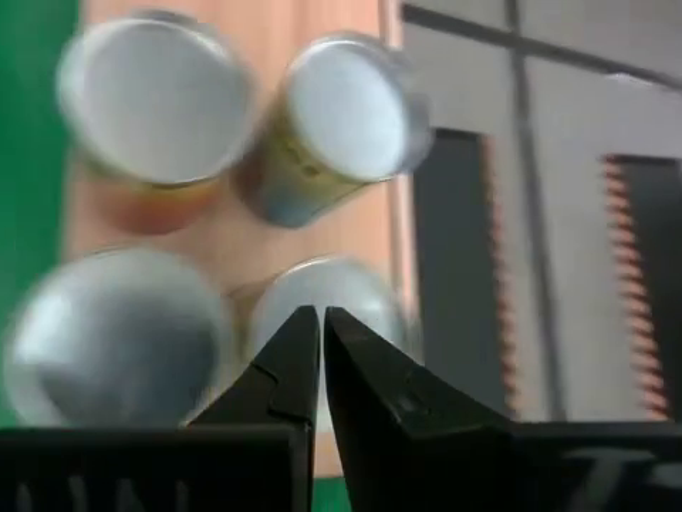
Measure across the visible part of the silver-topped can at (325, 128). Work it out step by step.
True span ≈ 6.0 cm
Edge pixels: (291, 62), (357, 190)
Span in the image = sqrt((357 - 291)^2 + (190 - 62)^2) = 144 px
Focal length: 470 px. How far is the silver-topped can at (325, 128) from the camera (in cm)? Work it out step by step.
Distance from the camera = focal length * true span / span in the image = 470 * 6.0 / 144 = 19.6 cm
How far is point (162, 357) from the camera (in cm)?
15.4
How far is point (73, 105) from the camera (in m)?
0.156
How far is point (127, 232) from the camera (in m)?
0.250
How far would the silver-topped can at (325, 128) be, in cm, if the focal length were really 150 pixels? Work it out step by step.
Distance from the camera = focal length * true span / span in the image = 150 * 6.0 / 144 = 6.2 cm
